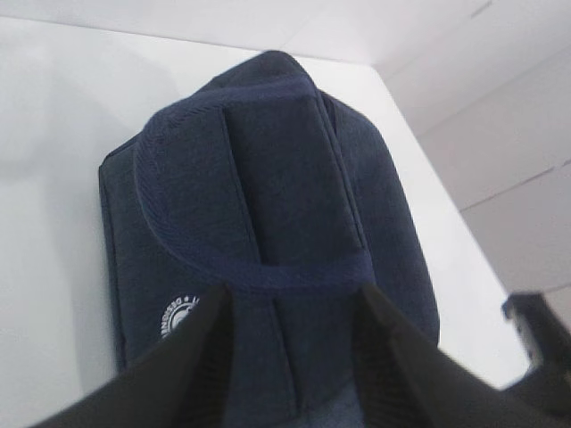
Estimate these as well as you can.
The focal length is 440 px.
How long would a straight line from the surface at <159, 27> to the surface at <479, 14> be? [centimetres] Reply in plain English. -> The surface at <159, 27> and the surface at <479, 14> sit about 49.9 cm from each other.
How long would a straight line from the surface at <168, 83> to the surface at <97, 269> be? [centimetres] Reply in plain English. -> The surface at <168, 83> and the surface at <97, 269> sit about 18.6 cm from each other.
How long would a straight line from the surface at <444, 137> to the surface at <43, 345> be? [centimetres] Reply in plain English. -> The surface at <444, 137> and the surface at <43, 345> sit about 82.8 cm from each other.
what is the distance from camera to the surface at <444, 137> minus the distance to the surface at <168, 83>
[centimetres] Reply in plain English. -> Subtracting the depth of the surface at <168, 83> from that of the surface at <444, 137> gives 50.7 cm.
Camera distance of the surface at <479, 14>? [centimetres] Reply in plain English. -> In this image, the depth of the surface at <479, 14> is roughly 67.4 cm.
